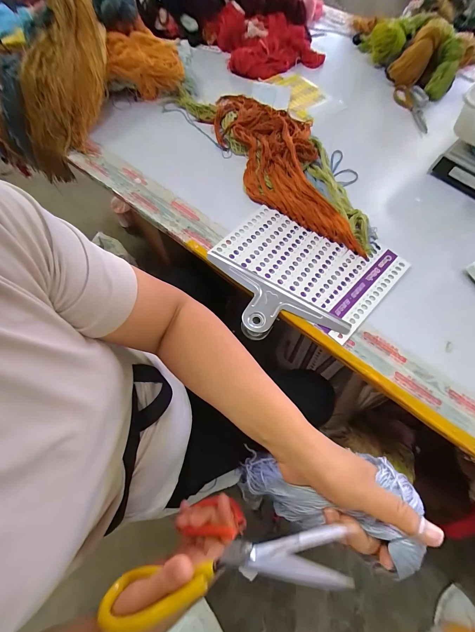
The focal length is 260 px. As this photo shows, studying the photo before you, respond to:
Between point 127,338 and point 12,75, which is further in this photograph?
point 12,75

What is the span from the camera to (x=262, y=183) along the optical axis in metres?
0.596

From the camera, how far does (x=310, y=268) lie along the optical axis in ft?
1.688

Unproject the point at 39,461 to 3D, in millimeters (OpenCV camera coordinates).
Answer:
(-146, 108, 192)

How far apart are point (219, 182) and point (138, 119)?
0.287 m

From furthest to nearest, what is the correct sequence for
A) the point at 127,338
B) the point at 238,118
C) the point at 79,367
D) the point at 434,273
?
the point at 238,118
the point at 434,273
the point at 127,338
the point at 79,367

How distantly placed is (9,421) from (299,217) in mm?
543

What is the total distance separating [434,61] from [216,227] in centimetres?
81.8

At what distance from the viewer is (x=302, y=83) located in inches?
30.63

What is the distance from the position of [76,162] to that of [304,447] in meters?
0.750

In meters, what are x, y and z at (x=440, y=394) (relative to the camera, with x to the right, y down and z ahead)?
(0.333, 0.128, 0.425)

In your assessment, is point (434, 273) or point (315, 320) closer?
point (315, 320)

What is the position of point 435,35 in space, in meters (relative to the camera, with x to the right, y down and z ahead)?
(0.521, -0.740, 0.683)

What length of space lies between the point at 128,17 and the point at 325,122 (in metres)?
0.572

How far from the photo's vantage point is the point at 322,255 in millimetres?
527

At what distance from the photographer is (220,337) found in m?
0.319

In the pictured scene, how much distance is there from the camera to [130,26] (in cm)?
66.0

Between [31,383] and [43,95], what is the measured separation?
71.7 cm

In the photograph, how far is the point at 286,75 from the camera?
79.6 centimetres

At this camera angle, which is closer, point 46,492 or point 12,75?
point 46,492

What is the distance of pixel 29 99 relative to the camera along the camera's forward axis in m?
0.573

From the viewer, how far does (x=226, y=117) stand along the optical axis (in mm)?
658

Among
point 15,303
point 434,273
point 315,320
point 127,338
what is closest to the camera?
point 15,303
